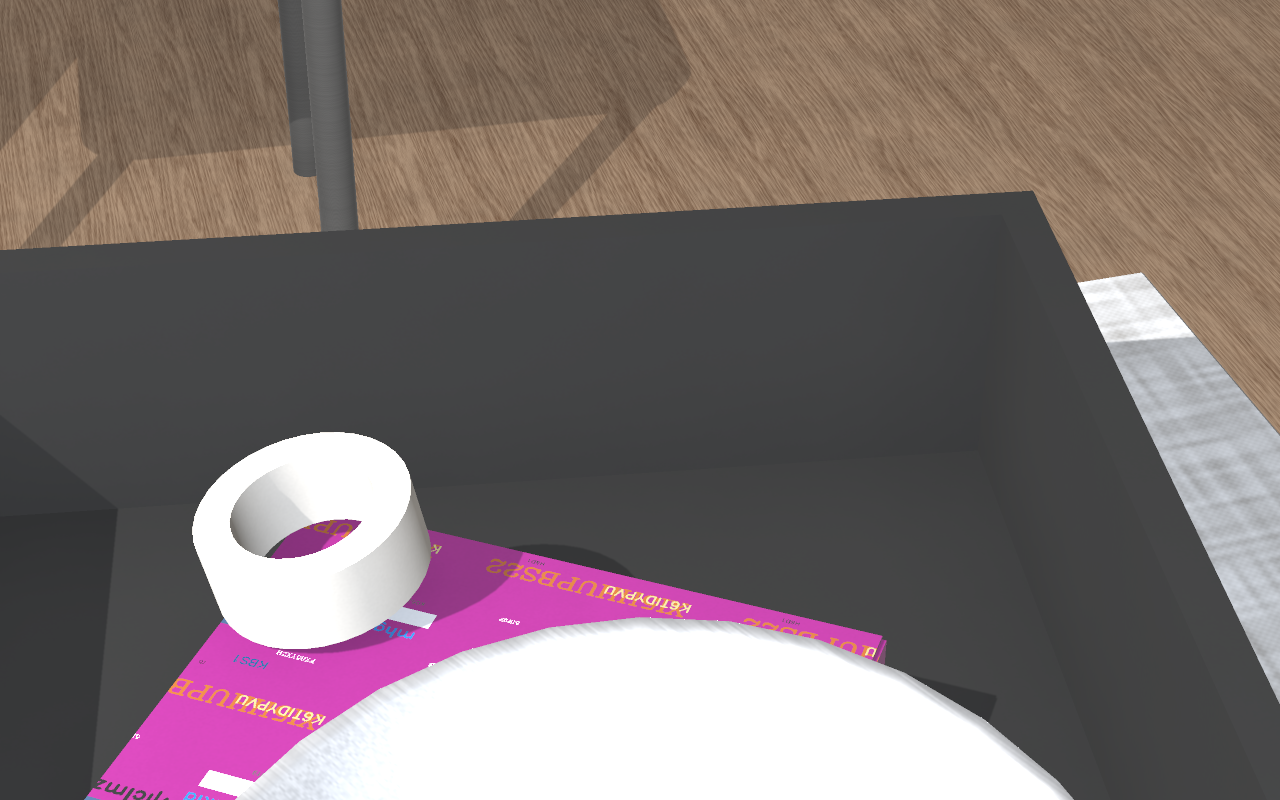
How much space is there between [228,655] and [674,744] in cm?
14.2

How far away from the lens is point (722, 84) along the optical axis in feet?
7.725

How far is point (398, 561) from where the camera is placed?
52.2cm

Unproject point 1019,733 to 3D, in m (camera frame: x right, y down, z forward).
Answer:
(0.086, 0.075, 0.553)

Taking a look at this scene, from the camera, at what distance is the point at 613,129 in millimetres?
2282

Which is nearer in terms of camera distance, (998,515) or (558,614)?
(558,614)

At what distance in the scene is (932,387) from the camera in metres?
0.626

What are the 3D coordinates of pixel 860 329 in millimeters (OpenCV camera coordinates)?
(55, -18, 613)

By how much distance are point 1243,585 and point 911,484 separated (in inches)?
3.41

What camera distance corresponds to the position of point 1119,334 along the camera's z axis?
690mm

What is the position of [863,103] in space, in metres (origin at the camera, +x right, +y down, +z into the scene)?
(0.213, -0.282, 2.324)

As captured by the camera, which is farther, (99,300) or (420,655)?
(99,300)

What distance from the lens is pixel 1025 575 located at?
0.598 metres

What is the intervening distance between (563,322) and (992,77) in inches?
71.86

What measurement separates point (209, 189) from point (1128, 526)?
176.5cm

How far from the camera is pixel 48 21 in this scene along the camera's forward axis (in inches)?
96.90

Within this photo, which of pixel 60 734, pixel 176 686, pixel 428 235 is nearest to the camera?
pixel 176 686

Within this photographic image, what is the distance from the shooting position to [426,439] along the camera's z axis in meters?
0.618

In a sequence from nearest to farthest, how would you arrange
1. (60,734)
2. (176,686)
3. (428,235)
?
(176,686), (60,734), (428,235)

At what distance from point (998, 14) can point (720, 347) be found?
1.934 metres

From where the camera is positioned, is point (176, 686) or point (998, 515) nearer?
point (176, 686)

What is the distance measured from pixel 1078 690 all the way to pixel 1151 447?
0.067m

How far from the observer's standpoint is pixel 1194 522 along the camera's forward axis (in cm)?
62.0
